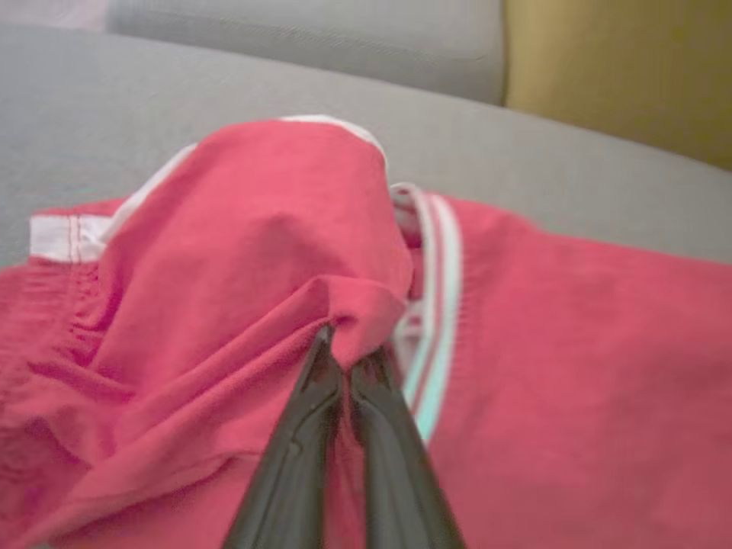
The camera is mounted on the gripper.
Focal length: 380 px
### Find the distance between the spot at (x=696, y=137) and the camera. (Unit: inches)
16.7 in.

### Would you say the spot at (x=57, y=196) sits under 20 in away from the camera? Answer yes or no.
Yes.

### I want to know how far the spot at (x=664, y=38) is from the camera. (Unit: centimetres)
36.6 cm.

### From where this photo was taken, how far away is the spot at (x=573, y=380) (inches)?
5.9 in.

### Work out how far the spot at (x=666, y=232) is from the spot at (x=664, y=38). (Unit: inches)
9.2 in.

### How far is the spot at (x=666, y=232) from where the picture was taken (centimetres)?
25.7 cm.

